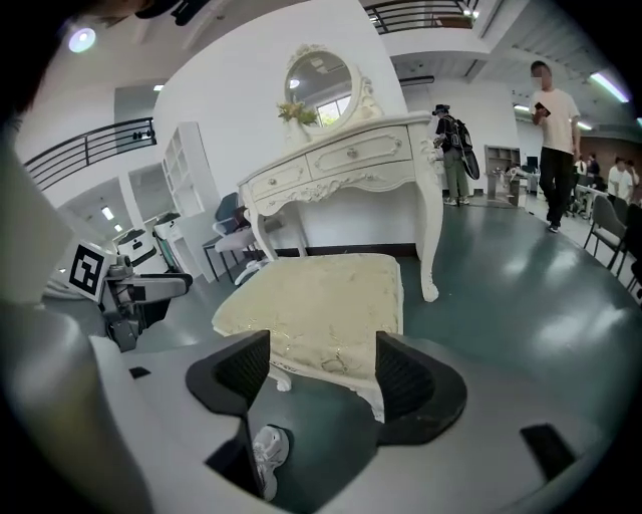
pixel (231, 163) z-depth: 1.22 m.
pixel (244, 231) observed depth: 1.01 m.
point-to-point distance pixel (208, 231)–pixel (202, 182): 0.57 m.
